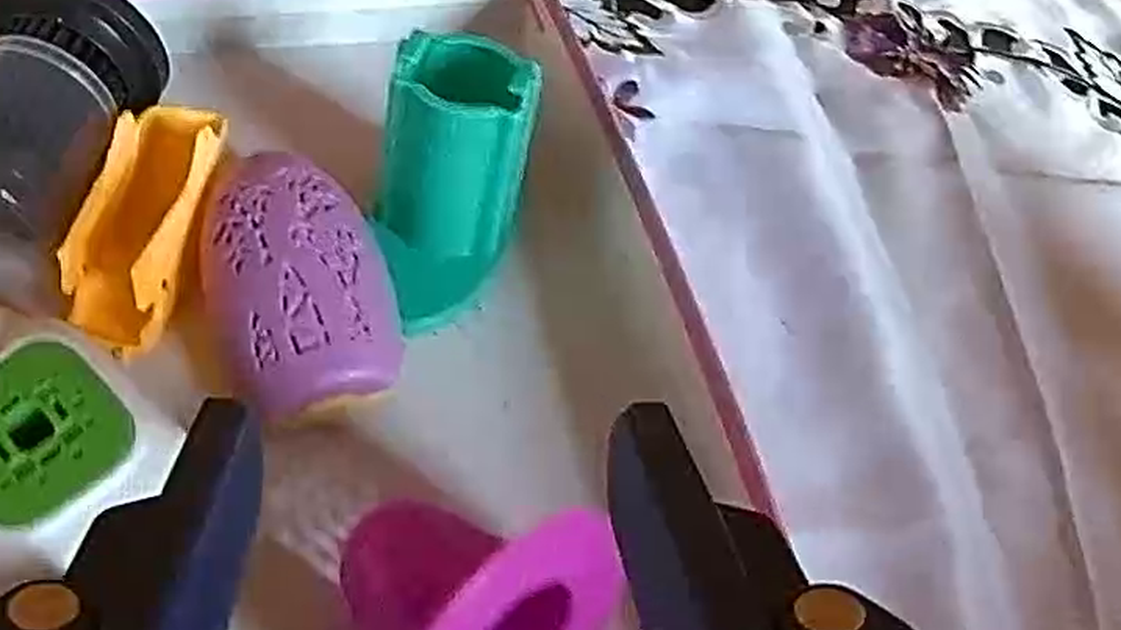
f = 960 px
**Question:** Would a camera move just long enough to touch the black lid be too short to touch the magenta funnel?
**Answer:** No

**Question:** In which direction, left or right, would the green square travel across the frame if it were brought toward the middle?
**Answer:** Right

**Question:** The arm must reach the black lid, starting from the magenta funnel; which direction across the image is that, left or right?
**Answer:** Left

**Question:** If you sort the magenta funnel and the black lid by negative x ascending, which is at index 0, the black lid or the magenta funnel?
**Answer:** The magenta funnel

